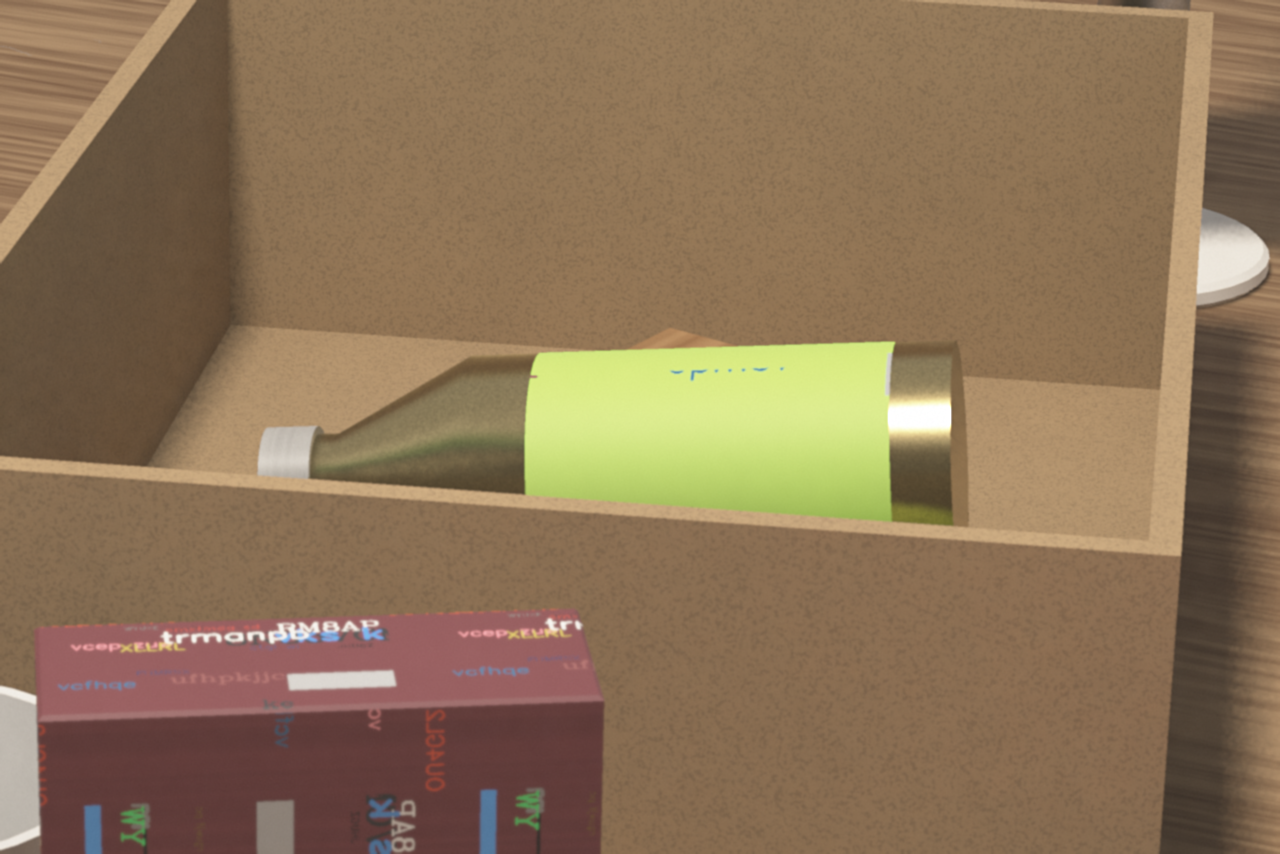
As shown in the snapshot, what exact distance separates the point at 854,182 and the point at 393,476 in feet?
0.91

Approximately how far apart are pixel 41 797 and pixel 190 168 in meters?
0.57

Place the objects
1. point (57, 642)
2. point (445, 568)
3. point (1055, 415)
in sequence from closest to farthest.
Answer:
point (57, 642)
point (445, 568)
point (1055, 415)

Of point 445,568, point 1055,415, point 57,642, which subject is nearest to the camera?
point 57,642

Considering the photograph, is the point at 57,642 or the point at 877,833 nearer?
the point at 57,642

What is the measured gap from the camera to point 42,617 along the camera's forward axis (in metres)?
1.05

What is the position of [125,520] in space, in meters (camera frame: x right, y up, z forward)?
(-0.114, -0.021, 1.043)

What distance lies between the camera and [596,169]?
1416mm

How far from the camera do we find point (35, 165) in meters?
1.59

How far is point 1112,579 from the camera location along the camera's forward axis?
3.337 feet

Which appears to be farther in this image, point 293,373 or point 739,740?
point 293,373

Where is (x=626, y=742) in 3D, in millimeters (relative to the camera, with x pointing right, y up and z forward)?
(-3, -70, 1047)

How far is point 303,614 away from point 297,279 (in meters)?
0.41

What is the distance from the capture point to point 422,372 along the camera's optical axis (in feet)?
4.65

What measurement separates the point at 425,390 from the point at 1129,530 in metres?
0.24

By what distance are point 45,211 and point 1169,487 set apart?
0.32 meters

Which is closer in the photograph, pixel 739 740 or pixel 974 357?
pixel 739 740

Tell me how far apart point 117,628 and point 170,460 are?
1.658ft

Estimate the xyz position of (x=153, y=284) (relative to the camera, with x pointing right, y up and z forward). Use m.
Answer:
(-0.138, 0.040, 1.338)

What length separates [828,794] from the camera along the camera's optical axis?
1.04 m

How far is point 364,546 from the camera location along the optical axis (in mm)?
1037

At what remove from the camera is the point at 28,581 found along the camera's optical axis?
1.05 metres

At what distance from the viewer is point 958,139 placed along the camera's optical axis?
1398 mm
